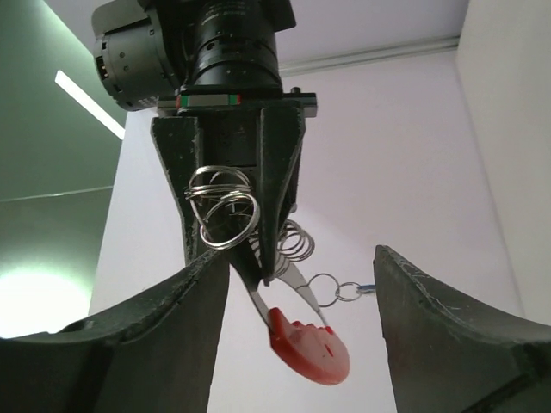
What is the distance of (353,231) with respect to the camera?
0.814 m

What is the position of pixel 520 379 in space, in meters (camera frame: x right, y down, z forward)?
(0.035, 0.025, 0.049)

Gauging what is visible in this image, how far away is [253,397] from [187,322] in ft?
2.386

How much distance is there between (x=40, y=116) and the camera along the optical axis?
142.9cm

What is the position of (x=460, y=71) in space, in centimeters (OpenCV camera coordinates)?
(45.9, -33.6, 88.2)

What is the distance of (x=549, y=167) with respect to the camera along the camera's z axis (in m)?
0.516

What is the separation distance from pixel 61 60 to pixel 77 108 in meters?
0.265

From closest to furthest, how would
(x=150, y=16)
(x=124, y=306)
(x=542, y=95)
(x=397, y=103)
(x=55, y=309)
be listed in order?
(x=124, y=306) → (x=150, y=16) → (x=542, y=95) → (x=397, y=103) → (x=55, y=309)

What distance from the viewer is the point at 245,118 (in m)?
0.184

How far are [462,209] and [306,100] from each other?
2.305 ft

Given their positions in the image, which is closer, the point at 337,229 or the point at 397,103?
the point at 337,229

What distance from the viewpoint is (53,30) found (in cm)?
157.3

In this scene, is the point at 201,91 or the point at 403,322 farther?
the point at 201,91

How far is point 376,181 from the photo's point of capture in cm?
84.5

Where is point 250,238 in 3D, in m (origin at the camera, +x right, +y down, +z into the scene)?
(-0.010, 0.014, 0.157)

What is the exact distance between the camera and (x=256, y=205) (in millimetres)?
157

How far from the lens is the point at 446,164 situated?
0.818 m

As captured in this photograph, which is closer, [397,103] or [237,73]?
[237,73]

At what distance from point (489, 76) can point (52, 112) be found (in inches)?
56.63

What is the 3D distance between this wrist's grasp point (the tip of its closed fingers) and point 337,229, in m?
0.688

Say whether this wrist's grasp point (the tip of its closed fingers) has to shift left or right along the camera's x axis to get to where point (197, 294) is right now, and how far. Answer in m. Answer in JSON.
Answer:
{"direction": "left", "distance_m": 0.032}

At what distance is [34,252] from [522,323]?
1427 mm

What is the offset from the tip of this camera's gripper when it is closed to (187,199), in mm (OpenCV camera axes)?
(-47, -21, 10)

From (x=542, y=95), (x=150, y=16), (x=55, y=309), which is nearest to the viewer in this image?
(x=150, y=16)

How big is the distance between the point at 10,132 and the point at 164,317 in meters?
1.680

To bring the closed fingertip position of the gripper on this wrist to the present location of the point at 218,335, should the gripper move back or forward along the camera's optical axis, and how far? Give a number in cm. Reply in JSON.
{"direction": "back", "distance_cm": 2.0}

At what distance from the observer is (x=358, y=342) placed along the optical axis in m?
0.723
